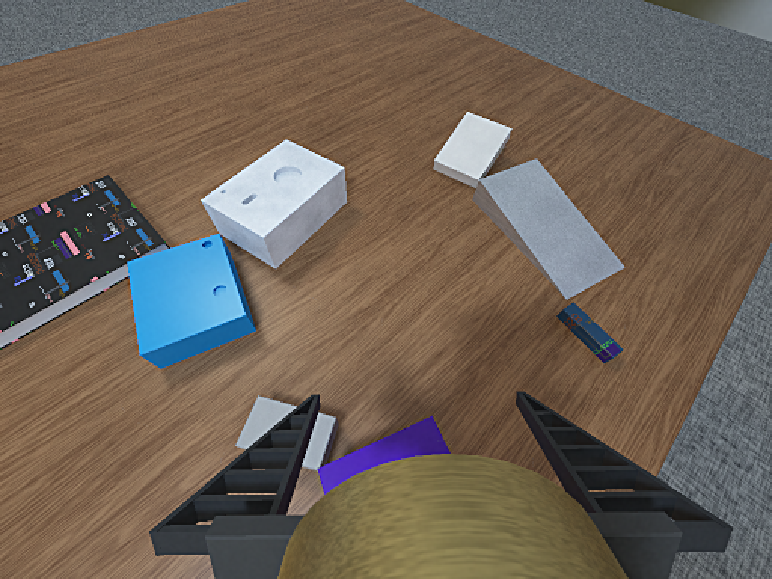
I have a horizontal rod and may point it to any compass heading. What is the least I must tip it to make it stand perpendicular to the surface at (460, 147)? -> 73 deg.
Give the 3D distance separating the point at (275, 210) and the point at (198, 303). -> 12.2 cm.
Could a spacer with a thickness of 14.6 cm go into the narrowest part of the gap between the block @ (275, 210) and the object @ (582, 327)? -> Yes.
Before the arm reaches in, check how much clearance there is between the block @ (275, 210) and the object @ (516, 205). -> 17.1 cm.
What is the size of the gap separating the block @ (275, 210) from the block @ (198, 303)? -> 1.3 cm.
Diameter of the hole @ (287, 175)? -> 3.2 cm.
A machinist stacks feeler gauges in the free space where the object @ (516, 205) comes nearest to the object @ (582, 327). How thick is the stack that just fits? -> 1.3 cm.
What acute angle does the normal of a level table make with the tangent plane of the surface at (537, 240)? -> 79 deg.
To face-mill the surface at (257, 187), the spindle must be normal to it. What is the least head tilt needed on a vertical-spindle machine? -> 2 deg.
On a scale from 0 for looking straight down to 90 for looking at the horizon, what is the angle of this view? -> 32 deg.
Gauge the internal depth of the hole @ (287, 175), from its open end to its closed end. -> 0.7 cm.
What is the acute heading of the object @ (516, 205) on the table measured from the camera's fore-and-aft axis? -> 33 deg.
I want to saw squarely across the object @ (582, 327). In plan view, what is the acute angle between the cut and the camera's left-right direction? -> 37 deg.
